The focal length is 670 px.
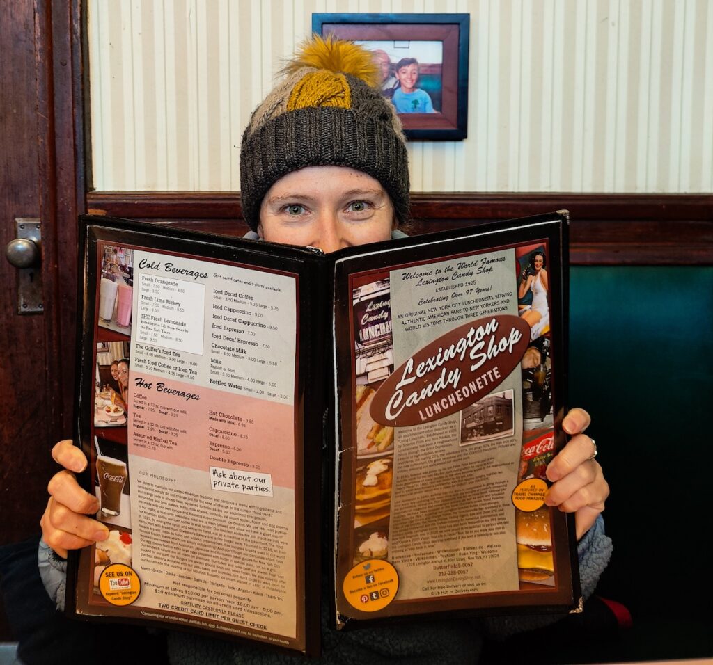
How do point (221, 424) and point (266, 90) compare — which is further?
point (266, 90)

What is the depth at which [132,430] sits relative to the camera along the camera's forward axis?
0.69 metres

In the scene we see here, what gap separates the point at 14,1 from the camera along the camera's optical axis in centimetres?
129

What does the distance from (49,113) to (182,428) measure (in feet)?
3.04

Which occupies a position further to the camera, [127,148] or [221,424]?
[127,148]

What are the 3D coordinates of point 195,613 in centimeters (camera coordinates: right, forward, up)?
(-17, 71, -30)

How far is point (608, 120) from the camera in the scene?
1371mm

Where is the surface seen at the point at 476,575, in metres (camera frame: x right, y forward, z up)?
(0.13, 0.72, -0.26)

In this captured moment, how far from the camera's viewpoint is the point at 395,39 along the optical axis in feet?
4.33

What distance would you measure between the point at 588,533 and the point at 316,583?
1.19 ft

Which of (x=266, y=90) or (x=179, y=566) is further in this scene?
(x=266, y=90)

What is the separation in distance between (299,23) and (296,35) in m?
0.03

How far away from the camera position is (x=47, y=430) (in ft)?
4.53

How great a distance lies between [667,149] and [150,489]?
4.03 feet

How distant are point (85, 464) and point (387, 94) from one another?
95cm

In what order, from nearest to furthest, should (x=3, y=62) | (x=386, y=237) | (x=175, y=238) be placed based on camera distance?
1. (x=175, y=238)
2. (x=386, y=237)
3. (x=3, y=62)

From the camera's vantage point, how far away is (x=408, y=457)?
27.4 inches

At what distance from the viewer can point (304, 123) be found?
0.96 meters

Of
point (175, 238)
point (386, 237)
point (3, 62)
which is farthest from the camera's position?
point (3, 62)

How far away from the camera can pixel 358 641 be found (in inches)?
33.2

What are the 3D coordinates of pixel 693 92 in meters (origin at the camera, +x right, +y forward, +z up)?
(0.69, 1.38, 0.50)

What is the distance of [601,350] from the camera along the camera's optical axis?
131cm

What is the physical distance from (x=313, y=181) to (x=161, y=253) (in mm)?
356
